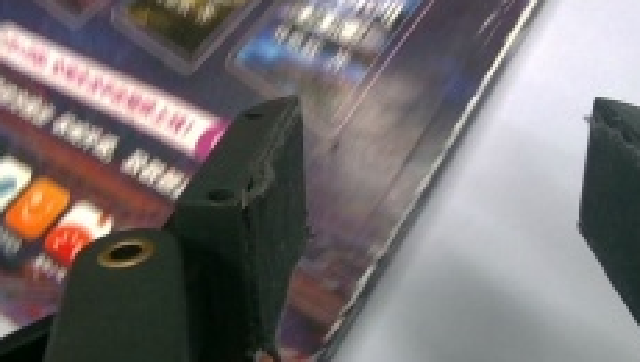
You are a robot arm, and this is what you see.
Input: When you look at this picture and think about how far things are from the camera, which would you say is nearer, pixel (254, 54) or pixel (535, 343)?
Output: Pixel (535, 343).
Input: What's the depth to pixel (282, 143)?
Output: 8.8 centimetres.
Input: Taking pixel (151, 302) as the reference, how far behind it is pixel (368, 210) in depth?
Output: 7.4 centimetres.
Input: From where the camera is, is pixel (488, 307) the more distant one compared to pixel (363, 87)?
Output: No.
